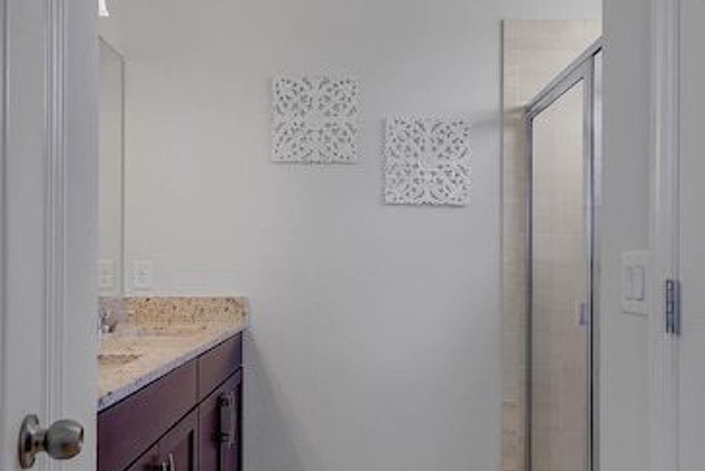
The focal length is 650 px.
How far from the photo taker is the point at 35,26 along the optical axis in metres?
0.78

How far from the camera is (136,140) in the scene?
2.89 meters

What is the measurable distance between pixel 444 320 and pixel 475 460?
25.1 inches

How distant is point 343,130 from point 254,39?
1.81 ft

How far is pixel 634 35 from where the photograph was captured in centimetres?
125

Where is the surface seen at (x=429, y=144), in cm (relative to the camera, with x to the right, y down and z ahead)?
(34, -40, 289)

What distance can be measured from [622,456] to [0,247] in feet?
3.78

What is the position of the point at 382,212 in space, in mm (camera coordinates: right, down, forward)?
(137, -99, 2885)

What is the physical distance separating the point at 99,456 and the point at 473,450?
2007 millimetres

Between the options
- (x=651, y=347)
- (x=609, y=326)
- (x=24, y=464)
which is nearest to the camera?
(x=24, y=464)

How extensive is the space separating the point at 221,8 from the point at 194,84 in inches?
13.8

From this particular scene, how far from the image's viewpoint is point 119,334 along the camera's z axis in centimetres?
264

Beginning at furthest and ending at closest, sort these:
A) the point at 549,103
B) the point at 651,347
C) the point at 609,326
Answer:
the point at 549,103 > the point at 609,326 > the point at 651,347

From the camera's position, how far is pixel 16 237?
2.35 feet

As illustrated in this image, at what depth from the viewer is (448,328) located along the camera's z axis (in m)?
2.85

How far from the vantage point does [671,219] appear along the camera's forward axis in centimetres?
103

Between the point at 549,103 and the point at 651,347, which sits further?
the point at 549,103

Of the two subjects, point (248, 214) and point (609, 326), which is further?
point (248, 214)

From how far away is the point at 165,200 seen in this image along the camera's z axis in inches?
114

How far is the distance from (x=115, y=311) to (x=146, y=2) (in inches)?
52.1

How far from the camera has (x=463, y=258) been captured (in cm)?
287

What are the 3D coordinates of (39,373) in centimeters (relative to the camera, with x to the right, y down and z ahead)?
(-36, 16, 77)

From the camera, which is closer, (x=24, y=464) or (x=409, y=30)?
(x=24, y=464)
